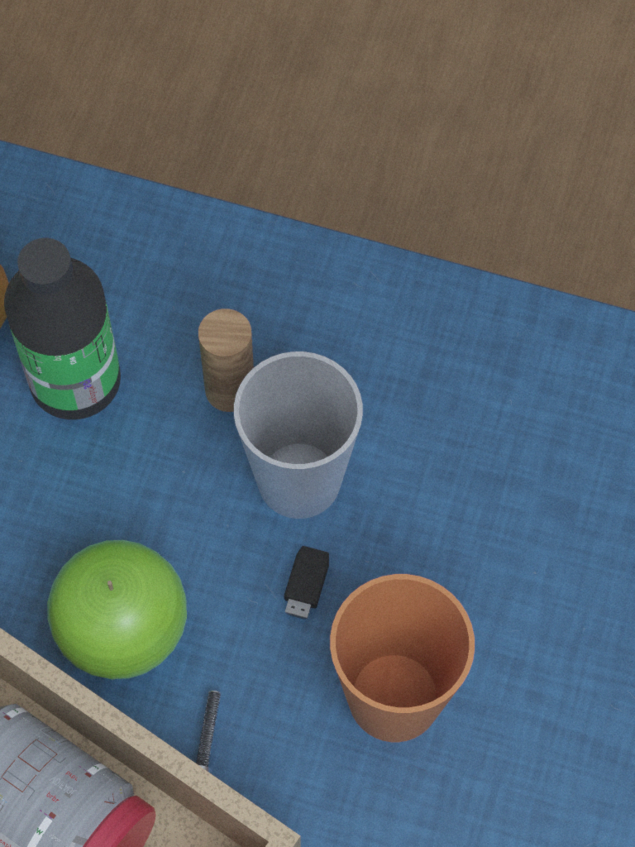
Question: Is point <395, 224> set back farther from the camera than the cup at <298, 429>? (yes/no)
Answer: Yes.

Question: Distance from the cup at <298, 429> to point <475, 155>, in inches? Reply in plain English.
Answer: The distance from point <475, 155> to the cup at <298, 429> is 35.4 in.

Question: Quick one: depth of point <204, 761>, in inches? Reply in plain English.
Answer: Point <204, 761> lies at roughly 43.7 in from the camera.

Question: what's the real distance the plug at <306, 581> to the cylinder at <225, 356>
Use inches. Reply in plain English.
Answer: The direct distance between the plug at <306, 581> and the cylinder at <225, 356> works out to 5.8 in.

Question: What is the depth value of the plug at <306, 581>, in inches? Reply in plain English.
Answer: The plug at <306, 581> is at a depth of 45.5 in.

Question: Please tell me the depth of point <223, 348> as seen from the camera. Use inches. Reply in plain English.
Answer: Point <223, 348> has a depth from the camera of 44.9 in.

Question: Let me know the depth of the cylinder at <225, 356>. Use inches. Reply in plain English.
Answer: The distance between the lens and the cylinder at <225, 356> is 44.8 in.

